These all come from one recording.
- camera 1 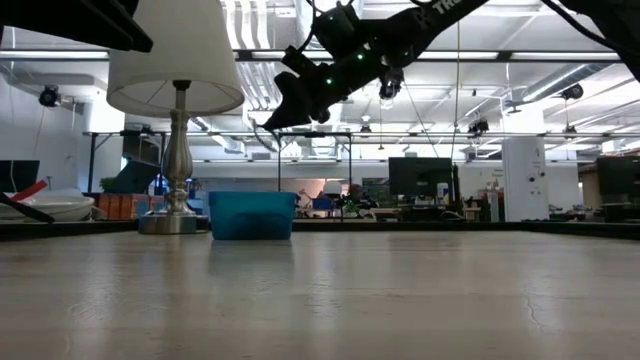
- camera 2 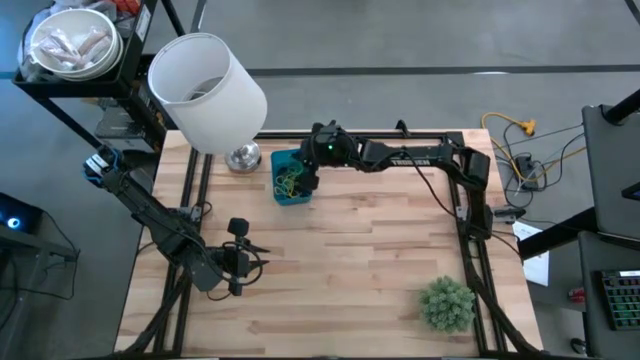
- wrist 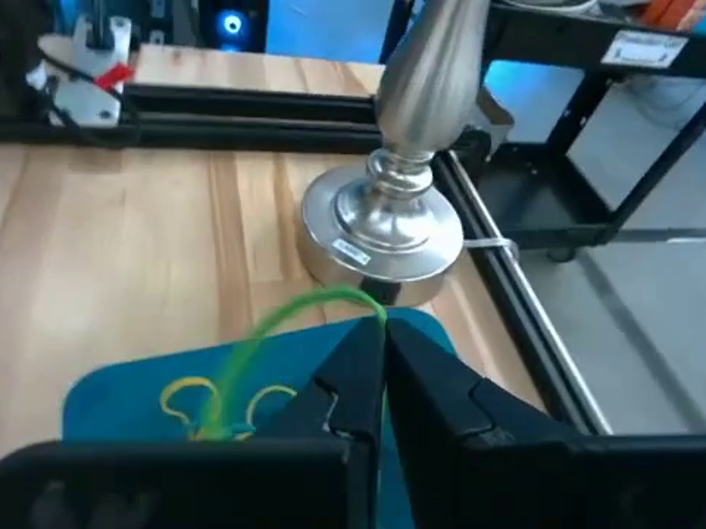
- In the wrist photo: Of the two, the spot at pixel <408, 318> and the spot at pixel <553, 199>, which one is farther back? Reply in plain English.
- The spot at pixel <553, 199> is the more distant one.
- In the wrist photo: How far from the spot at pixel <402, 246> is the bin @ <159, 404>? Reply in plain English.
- I'd say 18.5 cm.
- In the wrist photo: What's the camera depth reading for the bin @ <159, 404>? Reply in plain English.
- It's about 23.3 cm away.
